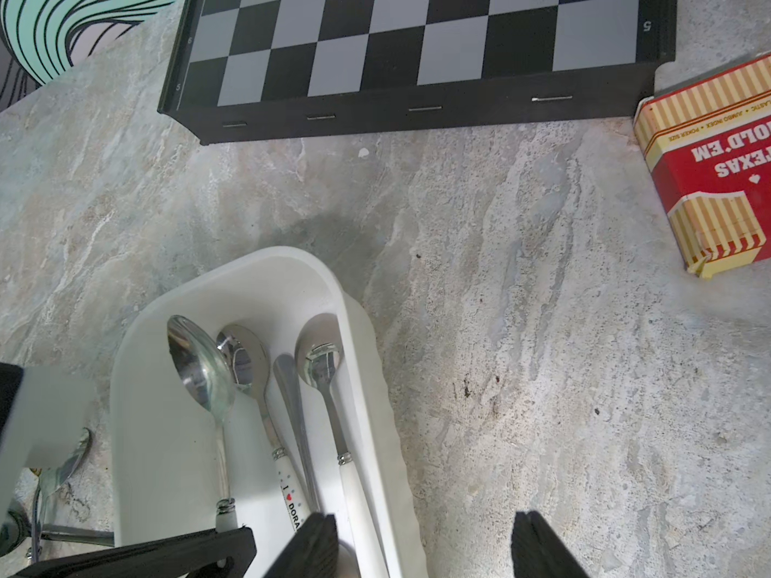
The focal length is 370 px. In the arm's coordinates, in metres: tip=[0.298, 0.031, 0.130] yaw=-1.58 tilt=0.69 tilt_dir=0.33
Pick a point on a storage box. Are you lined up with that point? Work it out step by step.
Storage box: pixel (754, 194)
Going straight down, the gripper lands at: (474, 457)
Offset right in the image ≈ 0.142 m
Offset up in the image ≈ 0.124 m
Image right, in the arm's axes = (cos(yaw), sin(yaw)) = (cos(-1.58), sin(-1.58)) = (-0.009, -1.000)
Image up, in the arm's axes = (-sin(yaw), cos(yaw)) = (1.000, -0.009)
Move = offset right × image right + offset up × image up = 0.142 × (-0.009, -1.000) + 0.124 × (1.000, -0.009) = (0.123, -0.143) m
Goal = tip + move = (0.298, 0.031) + (0.123, -0.143) = (0.421, -0.112) m
Length of the move = √(0.123² + (-0.143)²) = 0.189 m
Lined up (within 0.02 m)? 0.189 ≥ 0.02, so no
